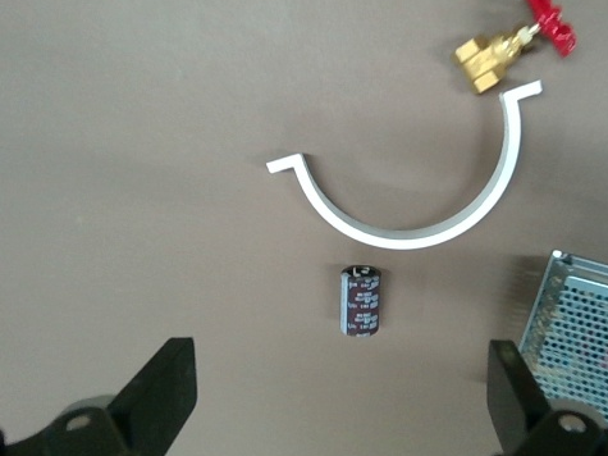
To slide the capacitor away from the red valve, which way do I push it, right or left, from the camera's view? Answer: Left.
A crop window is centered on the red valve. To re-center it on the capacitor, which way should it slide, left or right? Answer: Left.
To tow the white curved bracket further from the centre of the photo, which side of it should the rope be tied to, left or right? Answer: Right.
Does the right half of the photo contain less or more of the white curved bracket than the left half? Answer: More.
